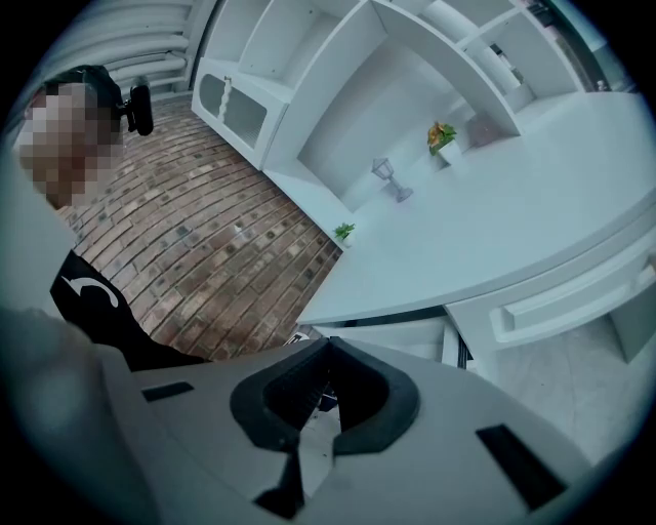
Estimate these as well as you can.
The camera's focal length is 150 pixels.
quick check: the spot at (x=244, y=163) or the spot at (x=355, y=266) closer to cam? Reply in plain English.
The nearer one is the spot at (x=355, y=266).
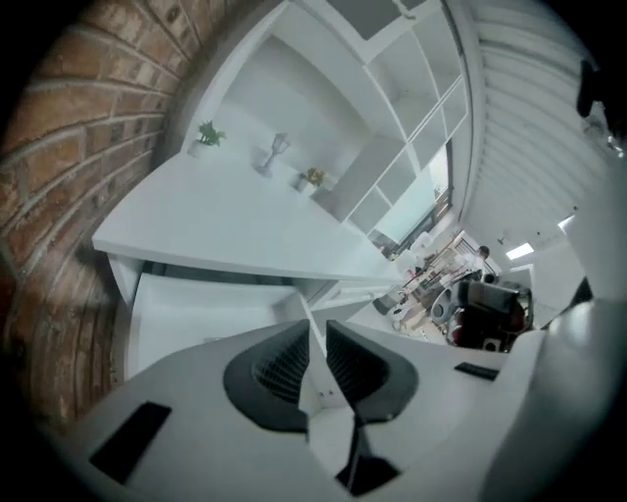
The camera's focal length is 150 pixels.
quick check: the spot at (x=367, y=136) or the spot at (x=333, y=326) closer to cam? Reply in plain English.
The nearer one is the spot at (x=333, y=326).
